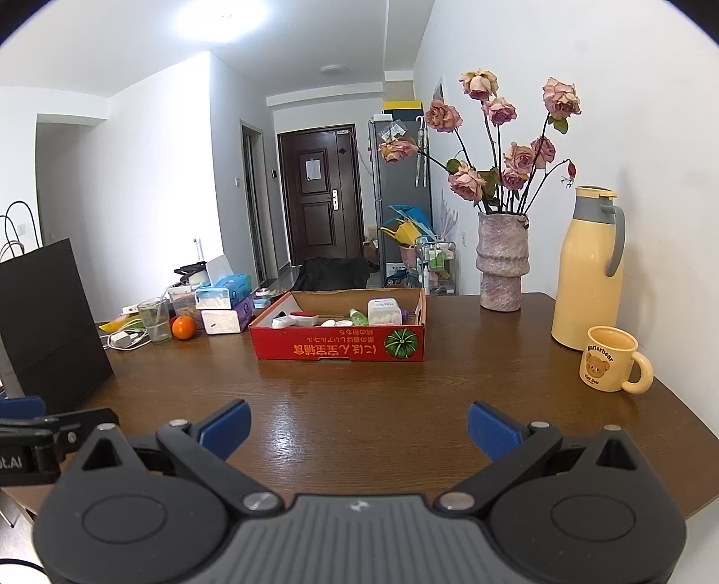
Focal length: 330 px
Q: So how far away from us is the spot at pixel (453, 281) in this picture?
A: That's 233.4cm.
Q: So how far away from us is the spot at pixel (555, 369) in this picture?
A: That's 51.3cm.
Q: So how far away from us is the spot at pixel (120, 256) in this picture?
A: That's 289.7cm.
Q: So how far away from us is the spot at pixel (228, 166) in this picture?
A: That's 293.7cm.
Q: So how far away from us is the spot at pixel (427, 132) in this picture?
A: That's 284.1cm.
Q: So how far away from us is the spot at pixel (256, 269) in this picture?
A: That's 385.9cm.
